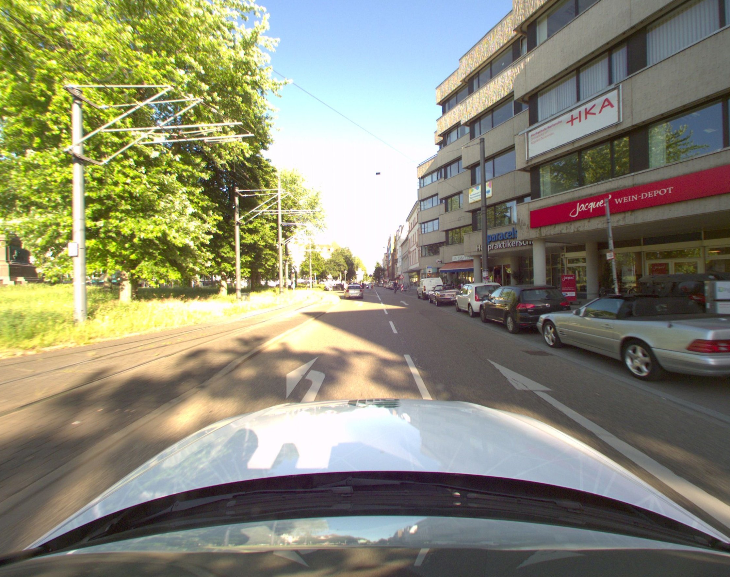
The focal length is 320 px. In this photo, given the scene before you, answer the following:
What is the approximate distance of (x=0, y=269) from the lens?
1280 inches

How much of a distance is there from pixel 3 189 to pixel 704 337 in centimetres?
2058

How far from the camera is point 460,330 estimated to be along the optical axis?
1011cm

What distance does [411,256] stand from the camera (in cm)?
6835

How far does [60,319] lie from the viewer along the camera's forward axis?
889 centimetres

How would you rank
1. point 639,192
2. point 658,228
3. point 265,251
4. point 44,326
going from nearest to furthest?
point 44,326, point 639,192, point 658,228, point 265,251

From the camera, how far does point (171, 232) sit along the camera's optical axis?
1195cm

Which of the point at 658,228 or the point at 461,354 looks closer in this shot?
the point at 461,354

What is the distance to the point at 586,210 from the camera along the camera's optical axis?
14.0 metres

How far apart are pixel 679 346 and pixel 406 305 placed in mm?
16380

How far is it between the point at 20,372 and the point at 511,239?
25111 mm

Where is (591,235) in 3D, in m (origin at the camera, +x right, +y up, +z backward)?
(11.72, 2.71, -16.13)

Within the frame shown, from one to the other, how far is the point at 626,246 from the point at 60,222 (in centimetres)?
2665

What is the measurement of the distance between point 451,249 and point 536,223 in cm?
2063

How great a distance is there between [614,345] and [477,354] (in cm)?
238

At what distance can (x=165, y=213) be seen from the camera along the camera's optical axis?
12938 mm

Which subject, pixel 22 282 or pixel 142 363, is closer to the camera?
pixel 142 363

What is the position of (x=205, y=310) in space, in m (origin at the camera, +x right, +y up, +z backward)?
(-6.93, -0.92, -13.88)

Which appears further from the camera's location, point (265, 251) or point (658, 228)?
point (265, 251)

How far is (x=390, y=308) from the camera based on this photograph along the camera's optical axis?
18609 millimetres

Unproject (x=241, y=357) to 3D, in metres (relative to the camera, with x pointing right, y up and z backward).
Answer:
(-2.44, -1.34, -6.36)

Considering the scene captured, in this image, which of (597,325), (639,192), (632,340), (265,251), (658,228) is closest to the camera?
(632,340)

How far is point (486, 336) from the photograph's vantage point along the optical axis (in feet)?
29.8
